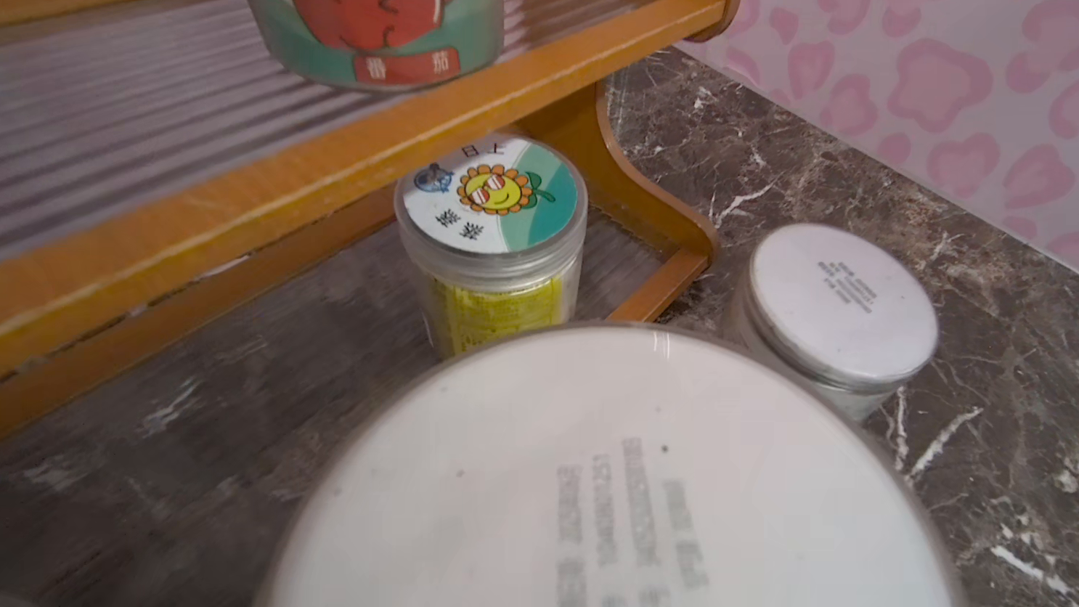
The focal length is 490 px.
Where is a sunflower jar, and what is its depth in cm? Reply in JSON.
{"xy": [491, 209], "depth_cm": 20.6}
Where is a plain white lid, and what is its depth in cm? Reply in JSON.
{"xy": [854, 345], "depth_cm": 19.7}
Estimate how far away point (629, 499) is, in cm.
7.1
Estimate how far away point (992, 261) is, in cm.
41.5
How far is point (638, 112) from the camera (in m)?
0.46
